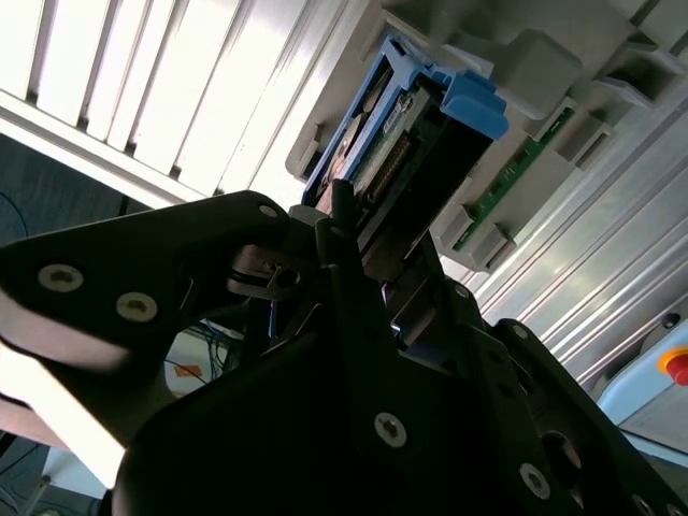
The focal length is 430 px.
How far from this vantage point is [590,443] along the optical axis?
0.10 meters

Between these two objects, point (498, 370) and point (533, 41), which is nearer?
point (498, 370)

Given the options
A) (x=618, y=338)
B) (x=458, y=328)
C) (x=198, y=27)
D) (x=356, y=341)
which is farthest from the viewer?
(x=618, y=338)

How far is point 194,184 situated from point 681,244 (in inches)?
17.37

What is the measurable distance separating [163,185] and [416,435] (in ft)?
1.16

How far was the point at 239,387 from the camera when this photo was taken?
70mm

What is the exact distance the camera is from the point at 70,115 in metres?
0.34

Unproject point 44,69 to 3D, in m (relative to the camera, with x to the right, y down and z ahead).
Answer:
(-0.229, -0.143, 0.322)

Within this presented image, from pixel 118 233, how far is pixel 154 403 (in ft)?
0.11

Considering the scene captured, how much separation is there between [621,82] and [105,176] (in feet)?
1.31

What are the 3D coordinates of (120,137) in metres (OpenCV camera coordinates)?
(-0.183, -0.098, 0.347)

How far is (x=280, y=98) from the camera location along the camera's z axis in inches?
12.93

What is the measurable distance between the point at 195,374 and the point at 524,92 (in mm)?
1476

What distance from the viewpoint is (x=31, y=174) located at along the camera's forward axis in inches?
48.92

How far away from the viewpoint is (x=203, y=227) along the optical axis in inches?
3.73

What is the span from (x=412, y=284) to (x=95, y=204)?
1399 mm

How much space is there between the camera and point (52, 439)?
8.0cm

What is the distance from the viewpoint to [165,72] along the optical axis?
0.32 m

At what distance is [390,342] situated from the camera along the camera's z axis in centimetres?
8.6

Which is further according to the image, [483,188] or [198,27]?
[483,188]

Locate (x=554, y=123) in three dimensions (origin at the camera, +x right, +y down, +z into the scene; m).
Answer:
(0.151, -0.095, 0.303)

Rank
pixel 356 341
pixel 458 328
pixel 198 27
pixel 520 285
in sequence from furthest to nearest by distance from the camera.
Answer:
1. pixel 520 285
2. pixel 198 27
3. pixel 458 328
4. pixel 356 341
